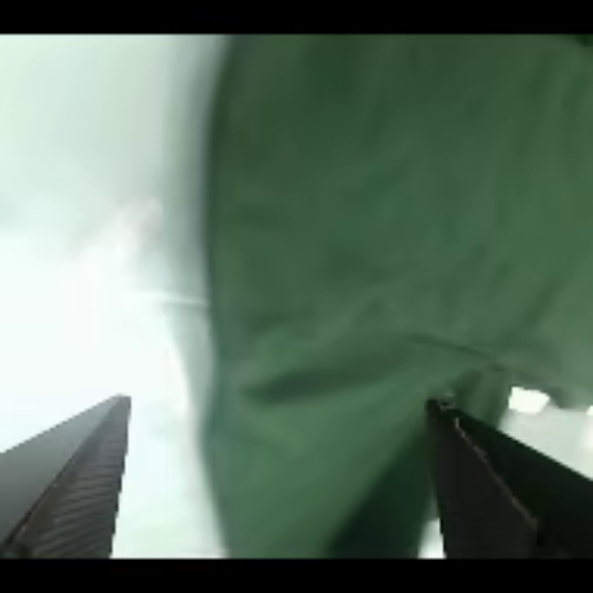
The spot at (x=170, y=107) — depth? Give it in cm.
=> Around 18.4 centimeters.
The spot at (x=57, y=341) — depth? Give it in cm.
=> Around 20.1 centimeters.
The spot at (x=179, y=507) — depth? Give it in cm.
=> Around 27.3 centimeters.
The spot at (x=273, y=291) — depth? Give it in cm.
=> Around 24.1 centimeters.
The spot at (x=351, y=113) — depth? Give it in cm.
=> Around 22.0 centimeters.
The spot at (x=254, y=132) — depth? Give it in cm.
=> Around 20.3 centimeters.
